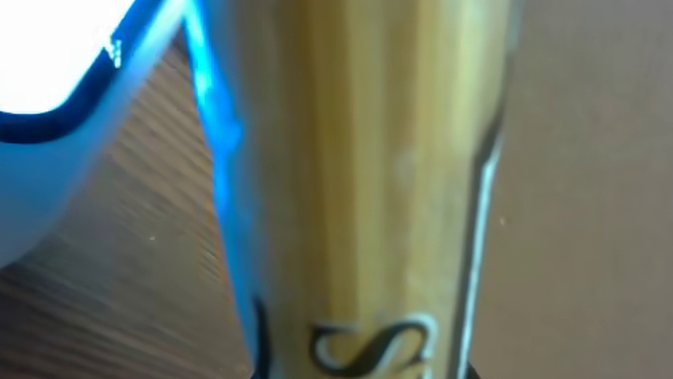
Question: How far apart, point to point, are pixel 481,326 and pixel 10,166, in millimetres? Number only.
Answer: 410

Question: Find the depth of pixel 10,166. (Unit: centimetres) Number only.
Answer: 10.4

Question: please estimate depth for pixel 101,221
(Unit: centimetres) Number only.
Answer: 17.2

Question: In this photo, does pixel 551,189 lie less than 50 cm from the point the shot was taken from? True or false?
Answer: true

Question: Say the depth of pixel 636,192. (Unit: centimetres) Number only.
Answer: 27.1

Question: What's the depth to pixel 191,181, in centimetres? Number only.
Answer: 21.4

